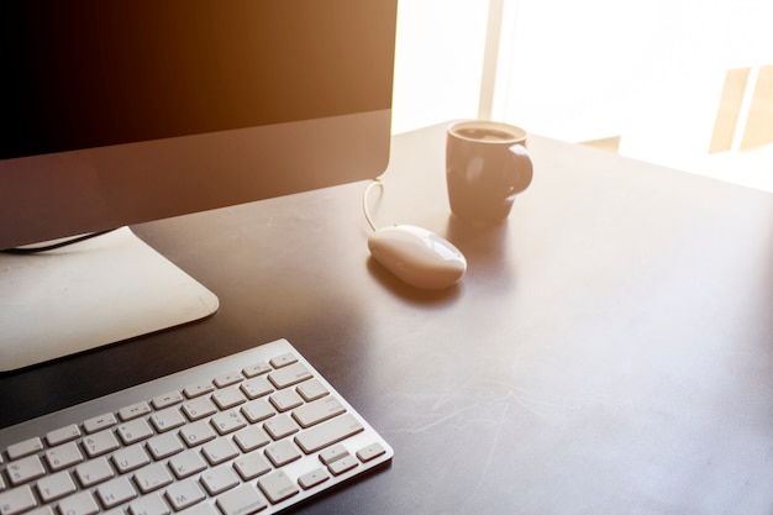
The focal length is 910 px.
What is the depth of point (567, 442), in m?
0.637
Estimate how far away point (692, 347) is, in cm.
72.9
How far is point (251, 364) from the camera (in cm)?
66.1
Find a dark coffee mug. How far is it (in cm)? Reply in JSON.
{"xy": [485, 169], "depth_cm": 88.8}
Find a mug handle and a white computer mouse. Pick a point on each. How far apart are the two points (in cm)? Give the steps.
Mug handle: at (520, 169), depth ~ 88.4 cm
White computer mouse: at (417, 256), depth ~ 78.9 cm
Offset across the image ~ 13.3 cm
Depth offset = 88.4 - 78.9 = 9.5 cm
Total distance = sqrt(offset across the image**2 + depth offset**2) = sqrt(13.3**2 + 9.5**2) = 16.3 cm
